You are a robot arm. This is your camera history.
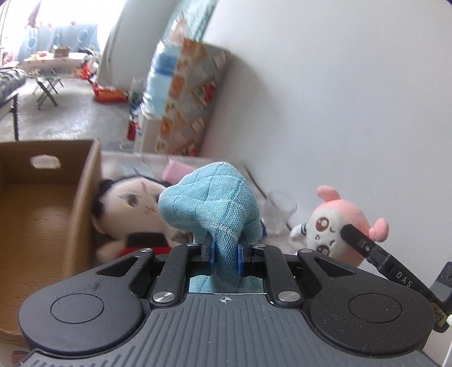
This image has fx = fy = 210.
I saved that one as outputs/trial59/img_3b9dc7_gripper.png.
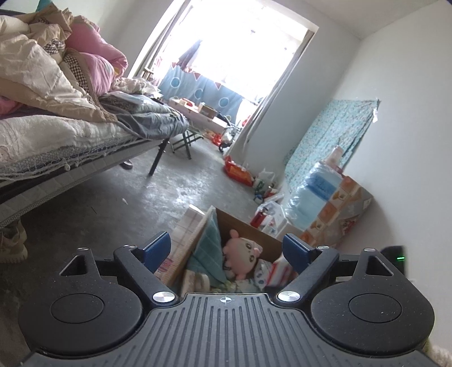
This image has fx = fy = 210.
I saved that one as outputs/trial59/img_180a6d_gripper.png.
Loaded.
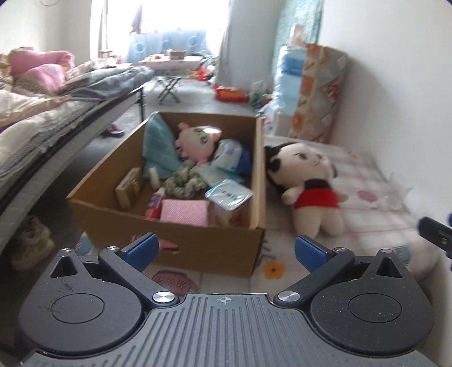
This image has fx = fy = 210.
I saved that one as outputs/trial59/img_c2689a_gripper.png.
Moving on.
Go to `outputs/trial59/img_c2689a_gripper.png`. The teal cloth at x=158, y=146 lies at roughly 469 millimeters from the camera.
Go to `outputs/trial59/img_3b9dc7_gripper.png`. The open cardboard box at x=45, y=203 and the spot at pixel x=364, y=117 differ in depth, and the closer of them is the open cardboard box at x=45, y=203.
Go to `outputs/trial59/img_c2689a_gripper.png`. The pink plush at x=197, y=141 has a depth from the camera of 480 millimeters.
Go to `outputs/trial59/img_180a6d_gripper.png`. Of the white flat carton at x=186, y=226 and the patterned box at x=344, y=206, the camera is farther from the patterned box.
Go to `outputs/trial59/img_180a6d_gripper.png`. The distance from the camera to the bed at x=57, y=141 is 372 millimeters.
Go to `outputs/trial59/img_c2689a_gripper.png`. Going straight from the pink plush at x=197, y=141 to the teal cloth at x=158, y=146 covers 93 millimeters.
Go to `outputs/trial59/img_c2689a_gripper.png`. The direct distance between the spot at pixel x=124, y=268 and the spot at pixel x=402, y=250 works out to 456 millimeters.
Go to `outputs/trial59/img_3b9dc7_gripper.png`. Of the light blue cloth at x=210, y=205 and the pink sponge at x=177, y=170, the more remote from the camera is the pink sponge.
